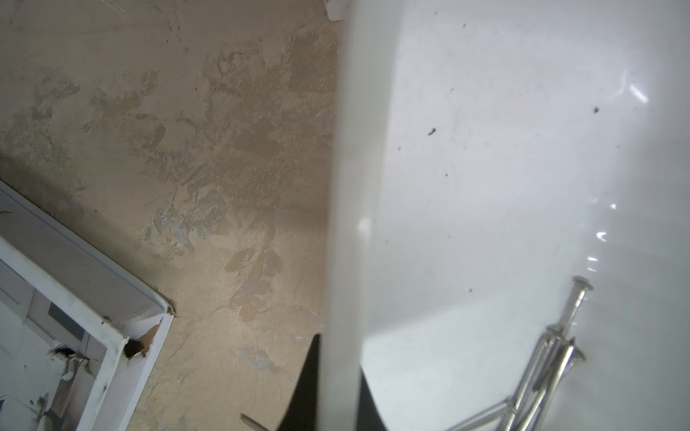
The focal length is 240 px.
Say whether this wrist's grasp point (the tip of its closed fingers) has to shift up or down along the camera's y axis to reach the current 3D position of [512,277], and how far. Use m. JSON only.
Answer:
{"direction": "up", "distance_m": 0.019}

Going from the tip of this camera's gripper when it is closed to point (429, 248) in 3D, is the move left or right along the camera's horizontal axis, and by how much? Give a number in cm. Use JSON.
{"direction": "right", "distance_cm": 4.2}

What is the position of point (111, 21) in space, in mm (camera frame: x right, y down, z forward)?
(-193, -152, 206)

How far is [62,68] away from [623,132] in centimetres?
40.2

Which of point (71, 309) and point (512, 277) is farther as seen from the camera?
point (71, 309)

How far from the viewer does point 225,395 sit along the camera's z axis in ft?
0.63

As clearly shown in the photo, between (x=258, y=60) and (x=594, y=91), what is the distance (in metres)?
0.20

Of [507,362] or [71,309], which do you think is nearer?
[507,362]

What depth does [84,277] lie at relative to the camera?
187 millimetres

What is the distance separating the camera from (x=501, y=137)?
0.10 meters

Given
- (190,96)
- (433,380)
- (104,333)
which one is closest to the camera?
(433,380)

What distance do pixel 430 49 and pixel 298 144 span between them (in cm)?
11.1

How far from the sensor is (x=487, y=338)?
0.13 meters

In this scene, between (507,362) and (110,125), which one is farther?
(110,125)

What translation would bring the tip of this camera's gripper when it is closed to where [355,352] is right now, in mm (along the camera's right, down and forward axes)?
(9, 16, 26)

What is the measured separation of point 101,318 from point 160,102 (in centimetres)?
15.6

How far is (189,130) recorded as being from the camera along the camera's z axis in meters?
0.19

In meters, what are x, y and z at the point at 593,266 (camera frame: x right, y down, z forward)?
(0.134, 0.028, 0.126)

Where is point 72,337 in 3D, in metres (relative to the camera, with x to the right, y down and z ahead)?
(-0.182, 0.082, 0.165)

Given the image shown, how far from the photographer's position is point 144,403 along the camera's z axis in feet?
0.68

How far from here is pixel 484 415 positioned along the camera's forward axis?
0.471ft

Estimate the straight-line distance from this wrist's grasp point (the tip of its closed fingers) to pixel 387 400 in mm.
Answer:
64

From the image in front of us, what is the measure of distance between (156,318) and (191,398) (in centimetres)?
6.9

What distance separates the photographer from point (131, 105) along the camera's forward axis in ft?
0.67

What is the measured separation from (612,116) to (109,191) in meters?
0.34

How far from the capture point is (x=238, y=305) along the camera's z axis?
7.46 inches

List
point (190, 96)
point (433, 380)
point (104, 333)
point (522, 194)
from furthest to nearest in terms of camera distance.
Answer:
point (190, 96) > point (104, 333) > point (433, 380) > point (522, 194)
